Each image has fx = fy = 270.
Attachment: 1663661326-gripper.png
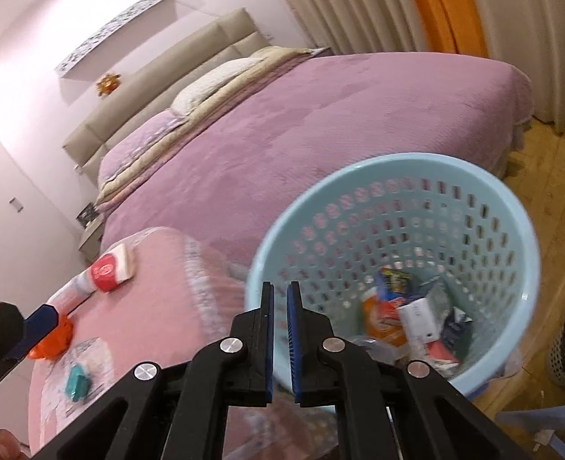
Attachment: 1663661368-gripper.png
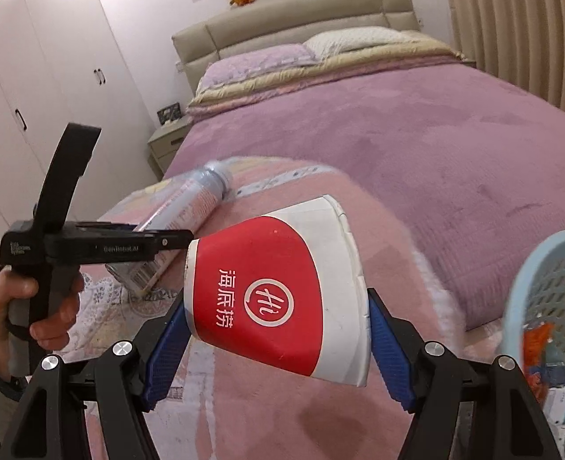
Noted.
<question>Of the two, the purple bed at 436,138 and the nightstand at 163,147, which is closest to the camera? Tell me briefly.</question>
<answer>Looks like the purple bed.</answer>
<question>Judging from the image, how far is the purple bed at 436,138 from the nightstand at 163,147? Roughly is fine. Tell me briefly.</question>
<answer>Roughly 187cm.</answer>
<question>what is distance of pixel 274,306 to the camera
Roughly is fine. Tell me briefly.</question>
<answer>About 9cm from the camera.</answer>
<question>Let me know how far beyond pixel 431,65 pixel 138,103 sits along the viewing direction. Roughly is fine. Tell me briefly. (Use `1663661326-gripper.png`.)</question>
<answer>Around 97cm, I think.</answer>
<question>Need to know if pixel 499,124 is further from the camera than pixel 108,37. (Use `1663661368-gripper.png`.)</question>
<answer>no</answer>
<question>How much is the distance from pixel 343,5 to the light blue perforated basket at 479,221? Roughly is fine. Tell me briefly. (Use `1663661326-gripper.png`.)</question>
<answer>208cm</answer>
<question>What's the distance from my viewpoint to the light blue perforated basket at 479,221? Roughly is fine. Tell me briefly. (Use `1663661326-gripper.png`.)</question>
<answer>23cm.</answer>
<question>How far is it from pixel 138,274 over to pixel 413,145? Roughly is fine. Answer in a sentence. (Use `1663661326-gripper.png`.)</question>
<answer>I'd say 59cm.</answer>
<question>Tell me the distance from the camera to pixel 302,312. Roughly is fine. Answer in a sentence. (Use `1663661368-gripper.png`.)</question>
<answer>It's roughly 9cm from the lens.</answer>
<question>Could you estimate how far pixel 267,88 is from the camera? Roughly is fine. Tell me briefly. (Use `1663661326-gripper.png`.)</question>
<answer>About 146cm from the camera.</answer>
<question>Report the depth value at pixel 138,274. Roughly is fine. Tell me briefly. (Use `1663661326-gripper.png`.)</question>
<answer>Maybe 35cm.</answer>
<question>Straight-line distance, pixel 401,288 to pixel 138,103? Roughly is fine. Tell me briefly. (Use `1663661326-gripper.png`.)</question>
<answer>Looks like 214cm.</answer>
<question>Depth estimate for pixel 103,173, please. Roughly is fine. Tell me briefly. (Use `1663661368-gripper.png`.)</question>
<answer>Depth: 140cm.</answer>
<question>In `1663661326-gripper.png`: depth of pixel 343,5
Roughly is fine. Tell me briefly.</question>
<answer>Close to 148cm.</answer>
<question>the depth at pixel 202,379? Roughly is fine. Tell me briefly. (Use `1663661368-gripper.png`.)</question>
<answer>Roughly 17cm.</answer>
